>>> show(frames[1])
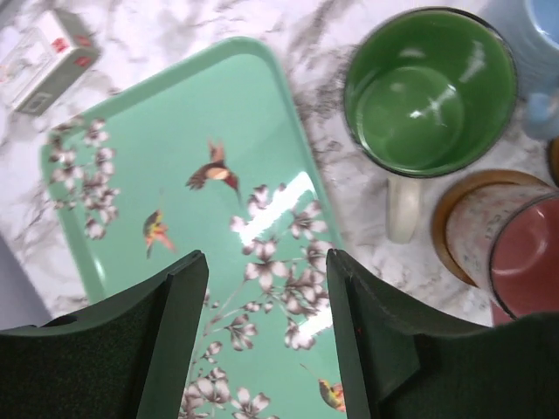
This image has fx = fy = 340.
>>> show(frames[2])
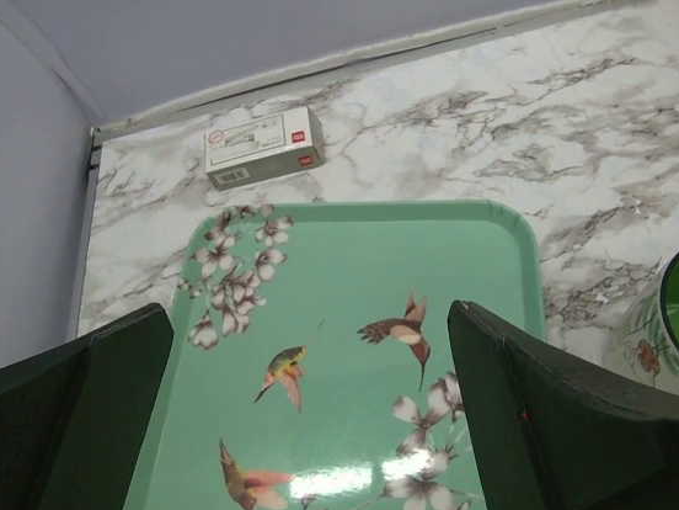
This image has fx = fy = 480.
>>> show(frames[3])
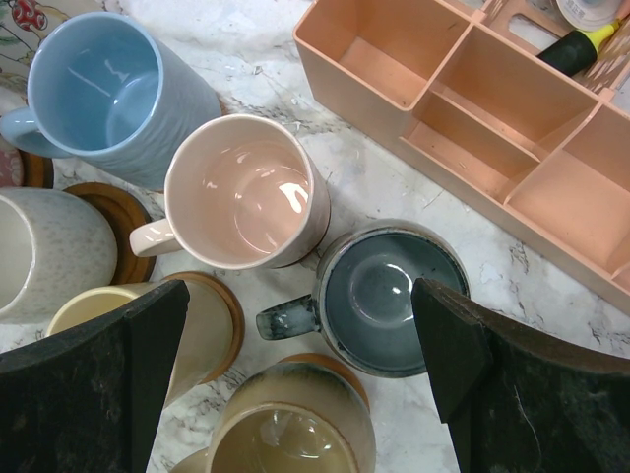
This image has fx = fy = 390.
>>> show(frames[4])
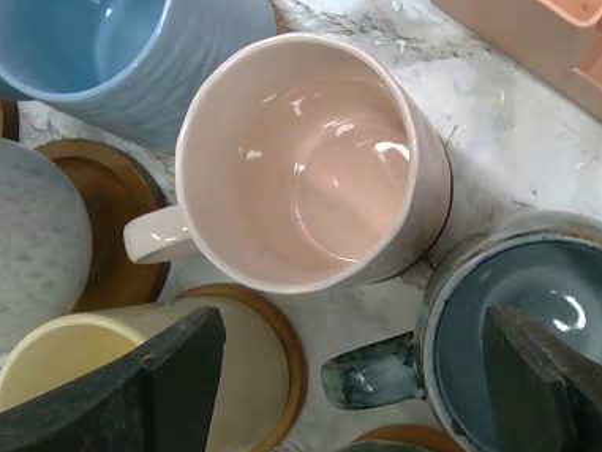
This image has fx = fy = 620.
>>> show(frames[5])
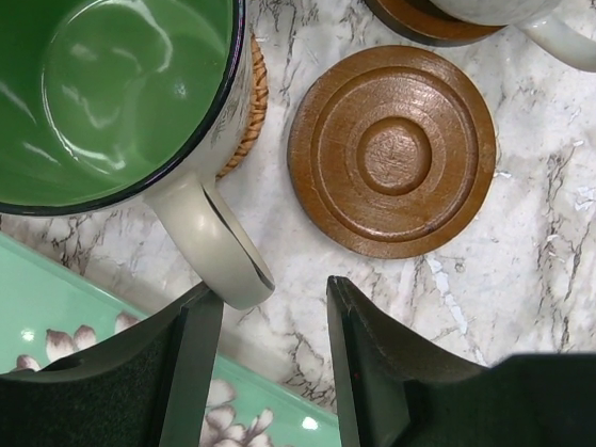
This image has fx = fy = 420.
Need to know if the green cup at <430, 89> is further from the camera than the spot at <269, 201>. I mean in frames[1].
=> No.
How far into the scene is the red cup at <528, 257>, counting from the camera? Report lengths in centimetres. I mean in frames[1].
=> 29.1 cm from the camera.
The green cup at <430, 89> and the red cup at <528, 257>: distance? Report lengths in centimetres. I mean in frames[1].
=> 16.8 cm
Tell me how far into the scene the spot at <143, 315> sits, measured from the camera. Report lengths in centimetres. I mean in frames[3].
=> That's 11.0 cm.
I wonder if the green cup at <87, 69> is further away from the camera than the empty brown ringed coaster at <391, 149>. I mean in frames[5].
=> No.
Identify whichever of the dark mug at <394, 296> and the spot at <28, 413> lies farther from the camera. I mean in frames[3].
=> The dark mug at <394, 296> lies farther out.
